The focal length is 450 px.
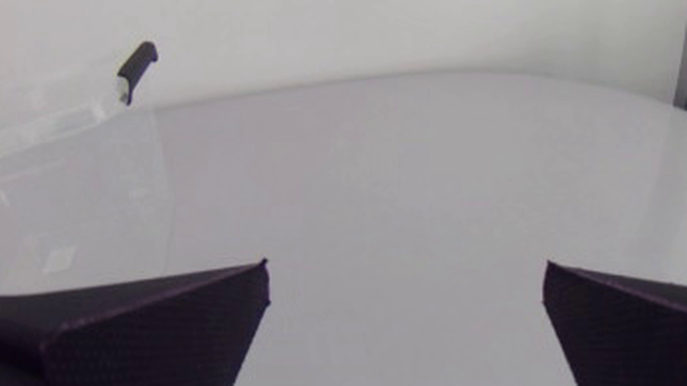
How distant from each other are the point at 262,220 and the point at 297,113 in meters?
0.247

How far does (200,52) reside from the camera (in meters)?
0.703

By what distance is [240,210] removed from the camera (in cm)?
46.2

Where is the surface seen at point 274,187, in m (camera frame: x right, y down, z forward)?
(-0.076, -0.006, 0.493)

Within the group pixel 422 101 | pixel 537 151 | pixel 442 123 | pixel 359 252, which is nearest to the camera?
pixel 359 252

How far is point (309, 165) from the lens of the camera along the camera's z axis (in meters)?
0.518

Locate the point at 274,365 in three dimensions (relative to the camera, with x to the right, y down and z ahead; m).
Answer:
(-0.052, 0.121, 0.301)

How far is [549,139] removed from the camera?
1.614 ft

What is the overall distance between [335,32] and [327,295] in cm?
48.0

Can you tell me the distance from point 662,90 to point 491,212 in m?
0.664

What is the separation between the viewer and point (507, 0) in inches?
25.97

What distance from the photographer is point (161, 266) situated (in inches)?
15.87

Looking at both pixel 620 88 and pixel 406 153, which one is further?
pixel 620 88

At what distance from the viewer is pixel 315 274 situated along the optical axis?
1.219 ft

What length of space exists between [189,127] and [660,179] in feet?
2.106

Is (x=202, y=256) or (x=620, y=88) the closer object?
(x=202, y=256)

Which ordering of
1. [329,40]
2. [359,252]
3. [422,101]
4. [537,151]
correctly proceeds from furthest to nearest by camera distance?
1. [329,40]
2. [422,101]
3. [537,151]
4. [359,252]

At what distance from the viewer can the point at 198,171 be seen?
1.791ft

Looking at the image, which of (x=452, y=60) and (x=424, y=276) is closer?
(x=424, y=276)

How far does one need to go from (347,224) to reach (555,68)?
1.797ft

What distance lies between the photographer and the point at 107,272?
403 mm

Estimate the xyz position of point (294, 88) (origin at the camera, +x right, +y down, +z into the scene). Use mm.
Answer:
(-85, -174, 739)

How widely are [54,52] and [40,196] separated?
1.734ft
